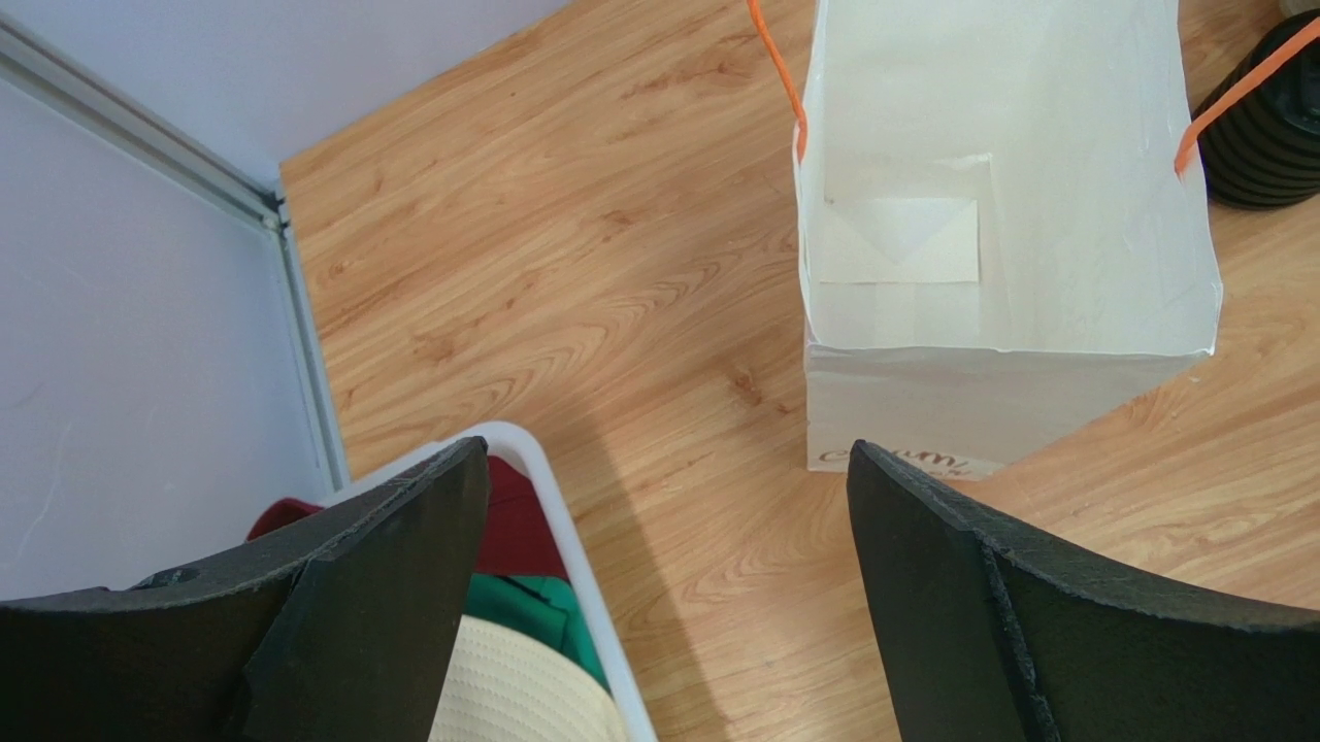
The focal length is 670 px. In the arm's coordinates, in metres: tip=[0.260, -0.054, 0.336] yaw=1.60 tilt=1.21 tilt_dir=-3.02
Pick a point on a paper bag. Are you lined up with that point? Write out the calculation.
Paper bag: at (1008, 156)
Going straight down, the gripper lands at: (788, 556)
Offset right in the image ≈ 0.152 m
Offset up in the image ≈ 0.231 m
Image right, in the arm's axes = (cos(yaw), sin(yaw)) = (cos(1.60), sin(1.60)) = (-0.029, 1.000)
Image up, in the arm's axes = (-sin(yaw), cos(yaw)) = (-1.000, -0.029)
Move = offset right × image right + offset up × image up = 0.152 × (-0.029, 1.000) + 0.231 × (-1.000, -0.029) = (-0.235, 0.145) m
Target = tip + move = (0.260, -0.054) + (-0.235, 0.145) = (0.025, 0.091) m
Distance to move = √((-0.235)² + 0.145²) = 0.276 m
Lined up (within 0.02 m)? 0.276 ≥ 0.02, so no
